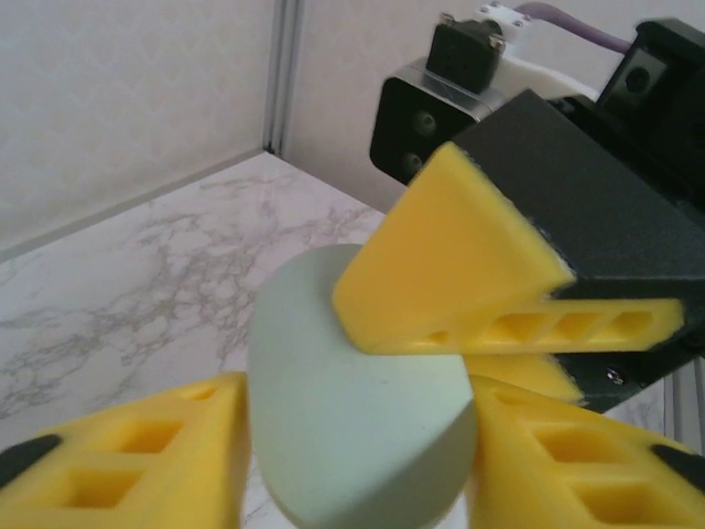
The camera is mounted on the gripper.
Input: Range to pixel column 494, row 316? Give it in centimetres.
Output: ~7.2 cm
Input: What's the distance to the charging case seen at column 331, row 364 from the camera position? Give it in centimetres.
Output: ~7.8 cm
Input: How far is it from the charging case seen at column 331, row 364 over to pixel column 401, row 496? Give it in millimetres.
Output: ~24 mm
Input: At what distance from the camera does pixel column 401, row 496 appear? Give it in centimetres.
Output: ~6.9 cm
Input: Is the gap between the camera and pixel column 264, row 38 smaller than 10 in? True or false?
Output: false
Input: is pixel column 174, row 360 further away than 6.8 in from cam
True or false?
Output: true
